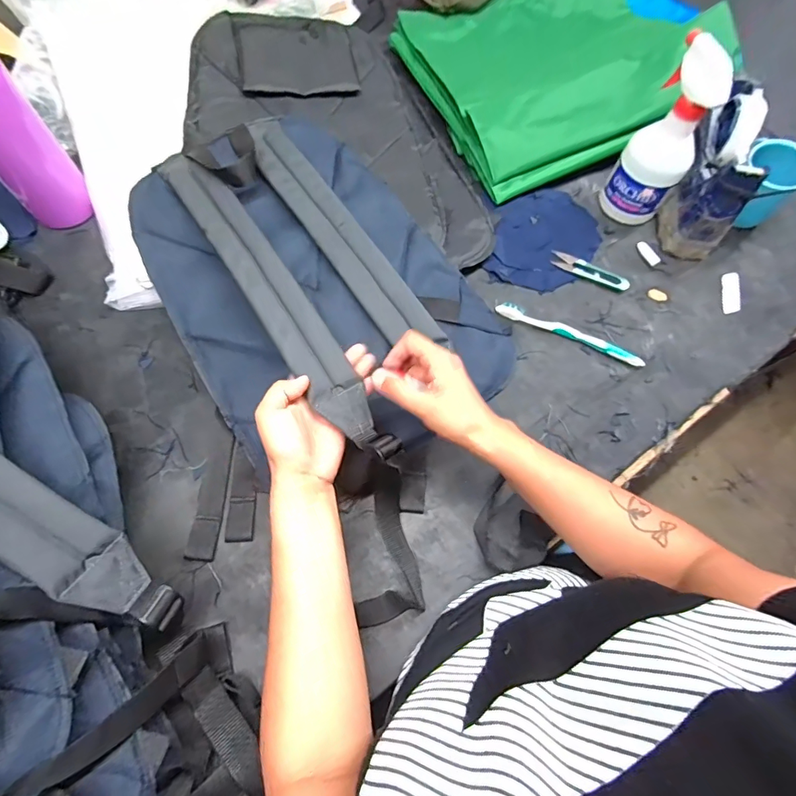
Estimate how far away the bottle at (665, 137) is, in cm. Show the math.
Edge pixels: (722, 45), (621, 224)
True size parallel to the image plane ≈ 24.7 cm
Size in the image = √((722 − 621)² + (224 − 45)²) = 206 px
Focal length ≈ 430 px
Distance = focal length × true size ÷ size in the image = 430 × 24.7 ÷ 206 = 51.6 cm
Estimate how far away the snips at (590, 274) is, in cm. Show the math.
Edge pixels: (552, 254), (630, 285)
True size parallel to the image plane ≈ 10.7 cm
Size in the image = √((630 − 552)² + (285 − 254)²) = 84 px
Distance = focal length × true size ÷ size in the image = 430 × 10.7 ÷ 84 = 54.8 cm
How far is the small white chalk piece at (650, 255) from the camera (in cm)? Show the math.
Edge pixels: (638, 242), (657, 265)
True size parallel to the image plane ≈ 4.0 cm
Size in the image = √((657 − 638)² + (265 − 242)²) = 30 px
Distance = focal length × true size ÷ size in the image = 430 × 4.0 ÷ 30 = 57.3 cm
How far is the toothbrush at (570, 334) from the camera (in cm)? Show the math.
Edge pixels: (496, 305), (645, 364)
True size parallel to the image plane ≈ 19.3 cm
Size in the image = √((645 − 496)² + (364 − 305)²) = 160 px
Distance = focal length × true size ÷ size in the image = 430 × 19.3 ÷ 160 = 51.9 cm
